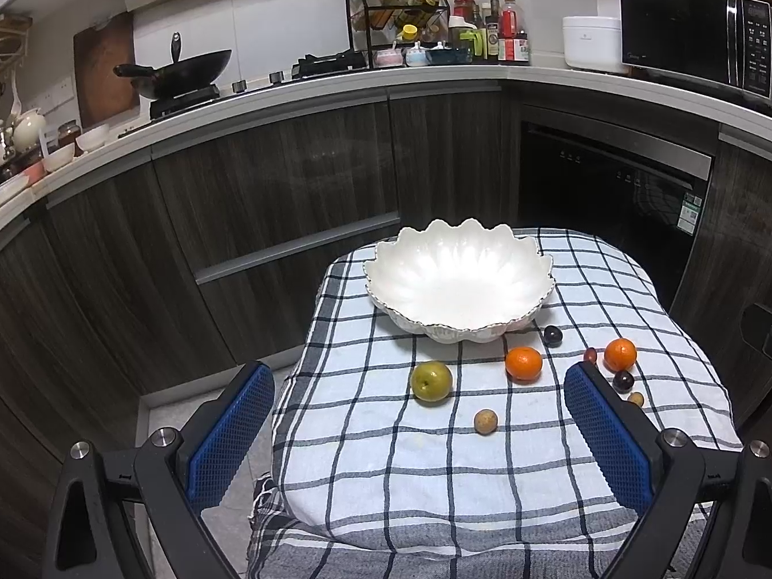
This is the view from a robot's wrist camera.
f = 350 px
(1) how wide the green apple is? [cm] Format: JSON
Solution: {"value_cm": 4.8}
(2) Of the empty white scalloped bowl and the checked cloth, which lies nearer to the camera? Format: JSON
Solution: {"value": "checked cloth"}
(3) How far away from the viewer does the green apple sit? [cm] Format: JSON
Solution: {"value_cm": 37.4}
(4) How far off is the small tan fruit from whoever took this picture? [cm] Format: JSON
Solution: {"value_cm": 34.0}
